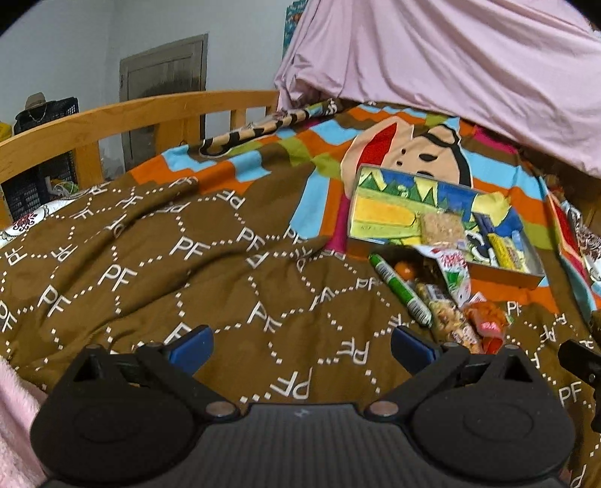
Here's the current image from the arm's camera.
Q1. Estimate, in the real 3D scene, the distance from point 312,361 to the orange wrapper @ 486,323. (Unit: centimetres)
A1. It comes to 18.1 centimetres.

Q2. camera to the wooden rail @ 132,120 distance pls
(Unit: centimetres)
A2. Roughly 37.7 centimetres.

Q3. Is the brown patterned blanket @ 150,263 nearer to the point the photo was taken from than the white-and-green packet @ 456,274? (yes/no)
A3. Yes.

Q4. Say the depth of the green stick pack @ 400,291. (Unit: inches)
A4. It's roughly 12.2 inches from the lens.

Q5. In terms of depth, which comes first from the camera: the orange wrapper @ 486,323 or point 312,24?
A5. It's the orange wrapper @ 486,323.

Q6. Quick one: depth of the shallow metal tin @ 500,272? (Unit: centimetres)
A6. 34.6 centimetres, roughly.

